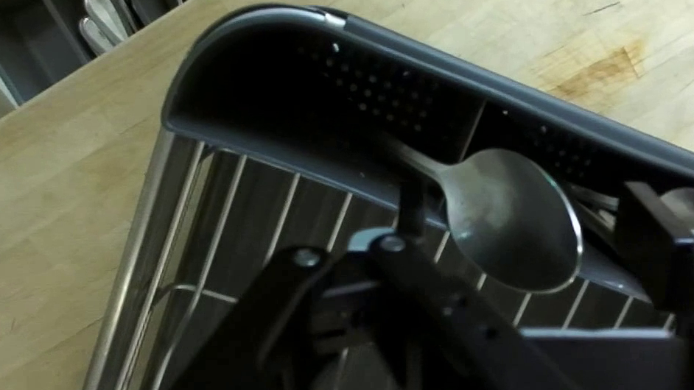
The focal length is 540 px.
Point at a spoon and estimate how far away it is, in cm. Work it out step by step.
Pixel: (510, 221)
Edges: (451, 237), (550, 176)
Apparent span = sqrt((550 - 451)**2 + (237 - 176)**2) = 116 px
Physical span ~ 4.0 cm
Distance = focal length * physical span / apparent span = 540 * 4.0 / 116 = 18.6 cm
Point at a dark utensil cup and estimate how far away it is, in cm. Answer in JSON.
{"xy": [564, 115], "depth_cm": 20.2}
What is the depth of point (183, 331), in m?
0.31
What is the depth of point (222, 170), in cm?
29.9
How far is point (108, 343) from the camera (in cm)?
23.7
